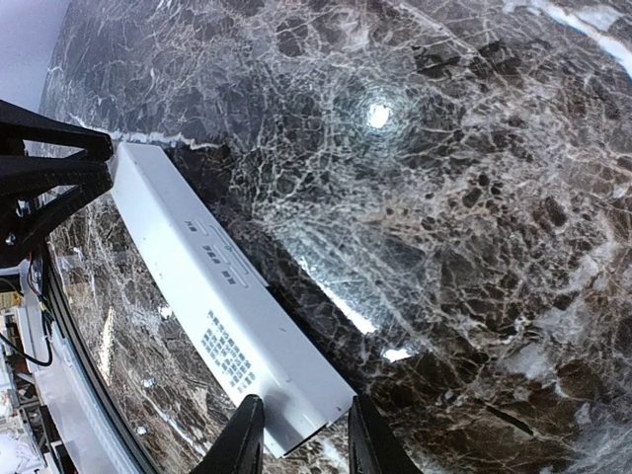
- How far is the point at (143,152) from me, looking through this camera in inches?
- Approx. 5.7 in
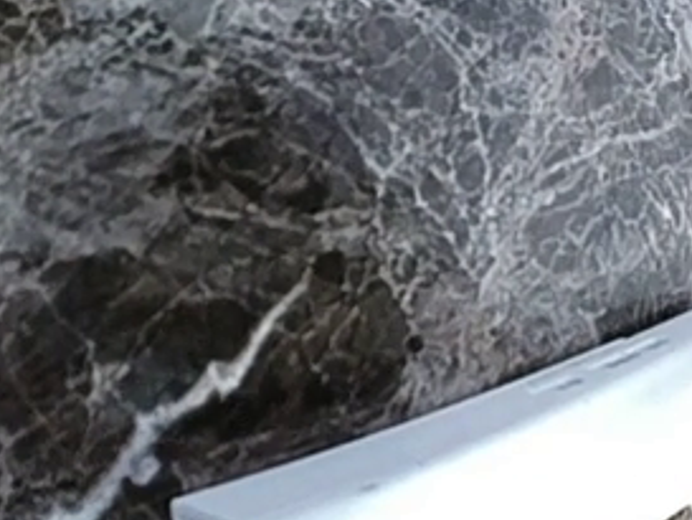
- How far is the point at (670,26) from me, looking through this camera in inches?
- Approx. 8.0 in
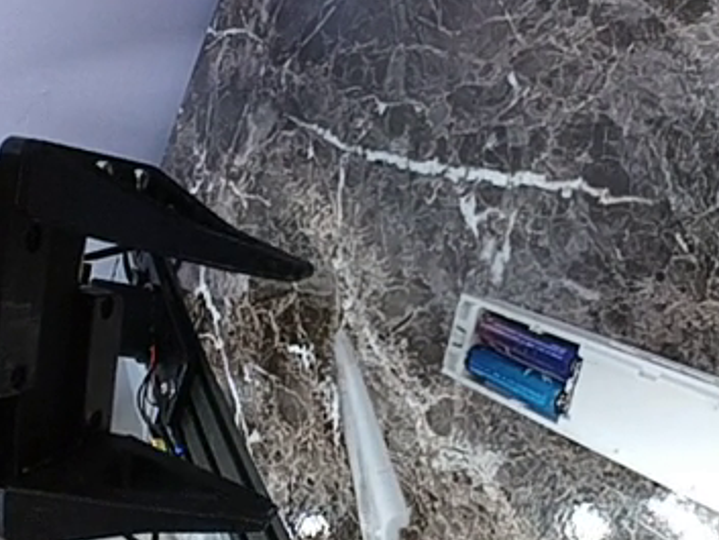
- How far is the point at (180,27) from me, looking through this camera in inches?
- Approx. 26.0 in
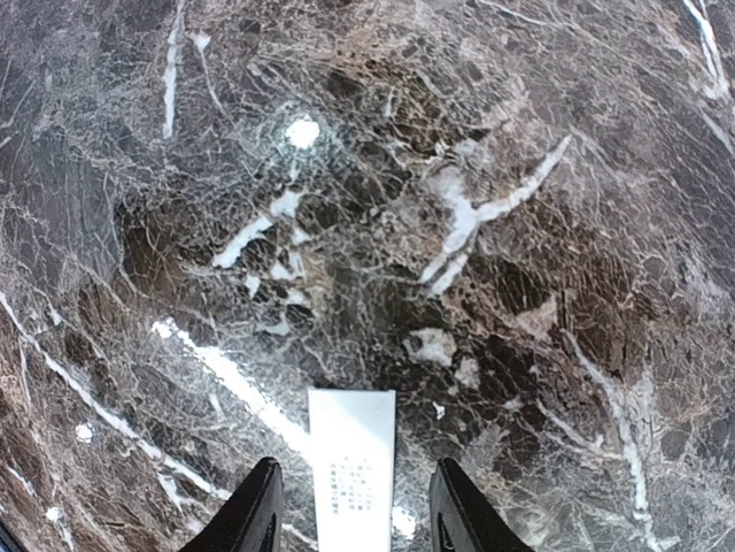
- How far is the point at (93,468) from me, looking through this camera in inches?
- Approx. 6.0 in
